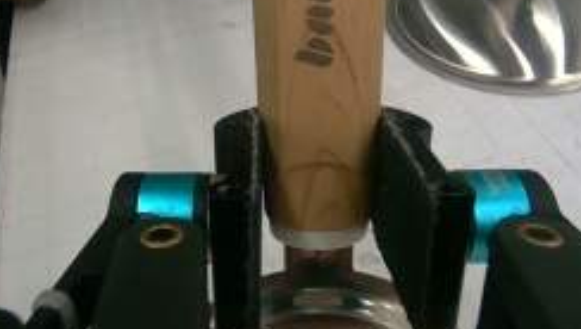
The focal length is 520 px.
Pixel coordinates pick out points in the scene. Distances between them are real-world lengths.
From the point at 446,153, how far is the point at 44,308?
0.229 m

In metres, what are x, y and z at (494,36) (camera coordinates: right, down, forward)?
(0.119, -0.075, 0.305)

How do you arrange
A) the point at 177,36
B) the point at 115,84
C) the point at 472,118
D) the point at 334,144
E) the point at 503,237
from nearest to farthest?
1. the point at 503,237
2. the point at 334,144
3. the point at 472,118
4. the point at 115,84
5. the point at 177,36

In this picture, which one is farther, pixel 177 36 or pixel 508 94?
pixel 177 36

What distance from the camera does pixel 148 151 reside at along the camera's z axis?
27.0cm

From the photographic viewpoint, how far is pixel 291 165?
0.297 feet

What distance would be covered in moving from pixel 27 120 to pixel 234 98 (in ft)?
0.395

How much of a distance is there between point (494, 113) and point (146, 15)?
23.5cm

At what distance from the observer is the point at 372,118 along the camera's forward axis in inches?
3.61

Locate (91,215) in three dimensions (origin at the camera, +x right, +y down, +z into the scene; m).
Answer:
(-0.096, 0.024, 0.245)

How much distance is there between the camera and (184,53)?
0.323m

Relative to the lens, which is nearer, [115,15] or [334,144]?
[334,144]

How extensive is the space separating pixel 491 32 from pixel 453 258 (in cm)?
26.8

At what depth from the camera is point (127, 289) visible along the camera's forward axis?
57mm

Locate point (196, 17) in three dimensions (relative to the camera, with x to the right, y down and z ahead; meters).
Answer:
(-0.065, -0.101, 0.349)

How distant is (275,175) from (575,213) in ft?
0.638

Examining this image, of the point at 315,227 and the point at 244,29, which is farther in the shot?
the point at 244,29

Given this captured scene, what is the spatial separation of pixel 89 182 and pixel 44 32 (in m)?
0.152

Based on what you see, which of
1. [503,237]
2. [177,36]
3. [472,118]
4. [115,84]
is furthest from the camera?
[177,36]

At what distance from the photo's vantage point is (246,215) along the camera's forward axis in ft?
0.239

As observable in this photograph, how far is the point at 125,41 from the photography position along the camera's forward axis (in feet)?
1.099

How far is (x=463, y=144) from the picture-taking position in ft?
0.870

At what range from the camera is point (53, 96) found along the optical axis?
30.3cm
